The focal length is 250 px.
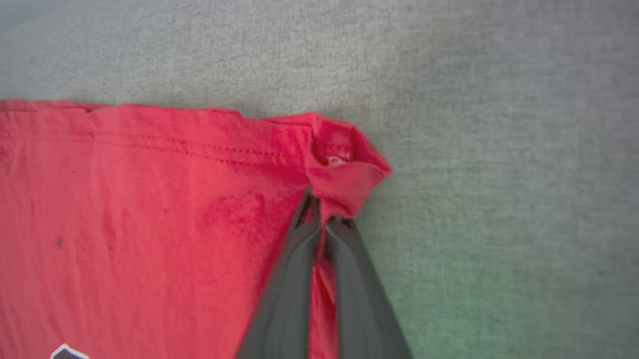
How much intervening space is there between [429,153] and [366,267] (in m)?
0.053

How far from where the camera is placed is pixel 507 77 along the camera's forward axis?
0.089m

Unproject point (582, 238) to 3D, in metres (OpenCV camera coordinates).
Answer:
(0.096, 0.023, 0.083)

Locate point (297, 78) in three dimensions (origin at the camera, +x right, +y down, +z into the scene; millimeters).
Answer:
(-9, -44, 109)

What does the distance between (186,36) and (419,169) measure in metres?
0.137

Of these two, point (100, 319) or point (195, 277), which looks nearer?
point (195, 277)

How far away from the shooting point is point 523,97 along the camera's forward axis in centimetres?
8.8

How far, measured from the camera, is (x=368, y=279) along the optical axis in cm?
6.5

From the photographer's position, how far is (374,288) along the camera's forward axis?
63 millimetres

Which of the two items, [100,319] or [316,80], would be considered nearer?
[316,80]

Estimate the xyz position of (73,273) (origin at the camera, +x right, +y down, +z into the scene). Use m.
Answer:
(-0.154, 0.062, 0.146)

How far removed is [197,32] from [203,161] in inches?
2.76

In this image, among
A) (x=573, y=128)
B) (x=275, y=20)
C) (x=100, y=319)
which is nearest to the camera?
(x=573, y=128)

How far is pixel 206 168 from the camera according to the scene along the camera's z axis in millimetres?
117

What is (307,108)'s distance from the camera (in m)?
0.108

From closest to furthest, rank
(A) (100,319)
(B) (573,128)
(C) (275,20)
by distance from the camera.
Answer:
1. (B) (573,128)
2. (C) (275,20)
3. (A) (100,319)

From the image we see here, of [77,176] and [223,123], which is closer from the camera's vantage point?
[223,123]

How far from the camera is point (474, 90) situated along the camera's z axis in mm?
92

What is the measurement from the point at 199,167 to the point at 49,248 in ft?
0.449

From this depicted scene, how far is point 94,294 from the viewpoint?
0.464 feet

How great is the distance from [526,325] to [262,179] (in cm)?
12.1

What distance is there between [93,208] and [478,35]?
21.4cm

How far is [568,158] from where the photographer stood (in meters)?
0.084
